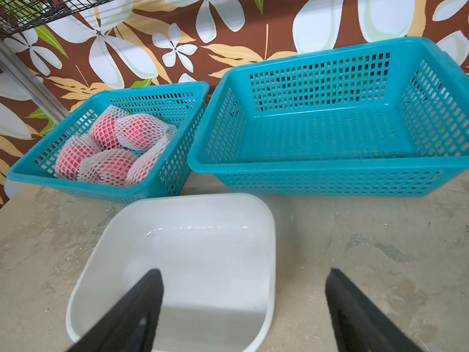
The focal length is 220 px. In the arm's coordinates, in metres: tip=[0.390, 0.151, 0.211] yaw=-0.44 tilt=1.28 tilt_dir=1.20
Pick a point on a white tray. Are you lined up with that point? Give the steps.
White tray: at (202, 237)
Spot straight below the gripper: (290, 351)
Gap right in the picture ~ -0.114 m
Gap up in the picture ~ 0.130 m
Picture right, in the arm's axes = (cos(yaw), sin(yaw)) = (cos(-0.44), sin(-0.44)) = (0.905, -0.426)
Picture up, in the arm's axes = (-sin(yaw), cos(yaw)) = (0.426, 0.905)
Move = gap right * picture right + gap up * picture up = -0.114 * (0.905, -0.426) + 0.130 * (0.426, 0.905) = (-0.048, 0.166) m
Goal = tip + move = (0.390, 0.151) + (-0.048, 0.166) = (0.342, 0.317) m
Length of the move = sqrt((-0.048)**2 + 0.166**2) = 0.173 m
Lined up (within 0.02 m)? 0.173 >= 0.02, so no
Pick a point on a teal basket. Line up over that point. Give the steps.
Teal basket: at (371, 119)
Spot straight below the gripper: (290, 351)
Gap right in the picture ~ 0.197 m
Gap up in the picture ~ 0.304 m
Picture right, in the arm's axes = (cos(yaw), sin(yaw)) = (cos(-0.44), sin(-0.44)) = (0.905, -0.426)
Picture up, in the arm's axes = (-sin(yaw), cos(yaw)) = (0.426, 0.905)
Move = gap right * picture right + gap up * picture up = 0.197 * (0.905, -0.426) + 0.304 * (0.426, 0.905) = (0.308, 0.191) m
Goal = tip + move = (0.390, 0.151) + (0.308, 0.191) = (0.698, 0.342) m
Length of the move = sqrt(0.308**2 + 0.191**2) = 0.362 m
Already lined up (within 0.02 m)? 0.362 >= 0.02, so no
